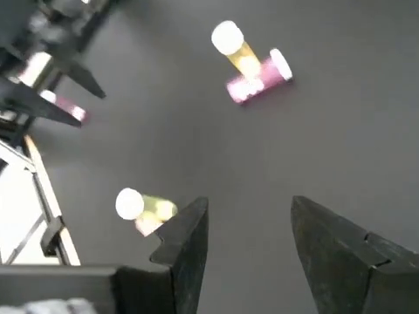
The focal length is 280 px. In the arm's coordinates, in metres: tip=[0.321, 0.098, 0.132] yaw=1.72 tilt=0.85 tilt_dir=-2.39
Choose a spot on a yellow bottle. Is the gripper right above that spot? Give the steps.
Yellow bottle: pixel (237, 48)
Spot straight below the gripper: (334, 228)
Offset right in the image ≈ -0.057 m
Offset up in the image ≈ 0.162 m
Image right, in the arm's axes = (cos(yaw), sin(yaw)) = (cos(1.72), sin(1.72)) = (-0.149, 0.989)
Image up, in the arm's axes = (-sin(yaw), cos(yaw)) = (-0.989, -0.149)
Move = offset right · image right + offset up · image up = -0.057 · (-0.149, 0.989) + 0.162 · (-0.989, -0.149) = (-0.152, -0.081) m
New position = tip + move = (0.321, 0.098) + (-0.152, -0.081) = (0.169, 0.017) m
Distance to move = √((-0.152)² + (-0.081)²) = 0.172 m
Lined up (within 0.02 m)? 0.172 ≥ 0.02, so no
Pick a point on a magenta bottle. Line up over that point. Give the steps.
Magenta bottle: pixel (257, 78)
Spot straight below the gripper: (334, 228)
Offset right in the image ≈ -0.054 m
Offset up in the image ≈ 0.151 m
Image right, in the arm's axes = (cos(yaw), sin(yaw)) = (cos(1.72), sin(1.72)) = (-0.149, 0.989)
Image up, in the arm's axes = (-sin(yaw), cos(yaw)) = (-0.989, -0.149)
Move = offset right · image right + offset up · image up = -0.054 · (-0.149, 0.989) + 0.151 · (-0.989, -0.149) = (-0.141, -0.076) m
New position = tip + move = (0.321, 0.098) + (-0.141, -0.076) = (0.180, 0.022) m
Distance to move = √((-0.141)² + (-0.076)²) = 0.160 m
Already lined up (within 0.02 m)? 0.160 ≥ 0.02, so no
